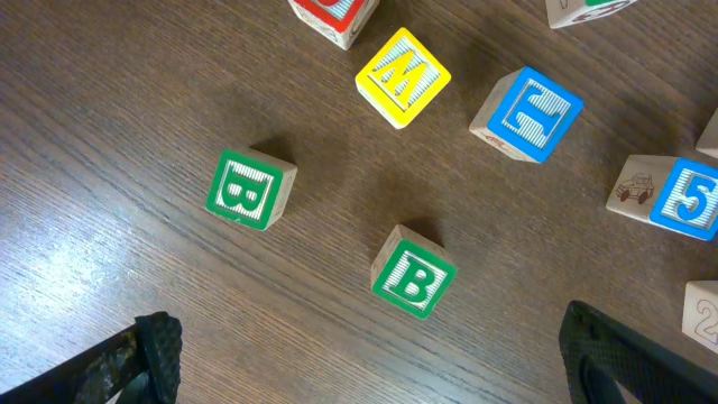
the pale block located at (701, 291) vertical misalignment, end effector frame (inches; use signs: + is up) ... -2.0
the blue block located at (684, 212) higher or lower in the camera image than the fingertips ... higher
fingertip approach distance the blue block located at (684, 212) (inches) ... 2.7
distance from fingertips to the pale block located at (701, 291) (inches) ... 7.8
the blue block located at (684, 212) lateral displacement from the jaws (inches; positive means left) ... -5.6
